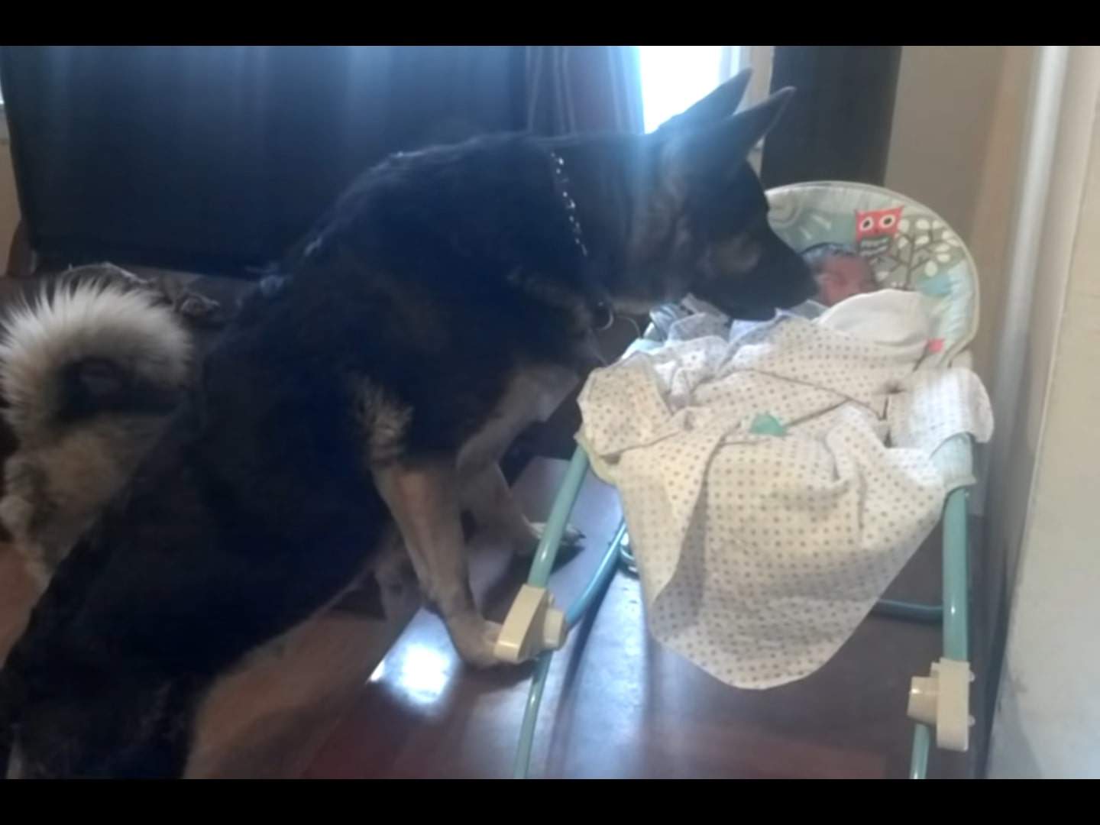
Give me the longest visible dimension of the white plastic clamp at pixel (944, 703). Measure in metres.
0.08 m
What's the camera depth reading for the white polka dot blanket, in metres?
1.52 m
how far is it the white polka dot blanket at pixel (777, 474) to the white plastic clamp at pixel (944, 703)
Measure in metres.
0.26 m
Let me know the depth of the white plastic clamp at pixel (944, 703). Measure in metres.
1.48 m
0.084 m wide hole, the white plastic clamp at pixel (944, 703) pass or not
yep
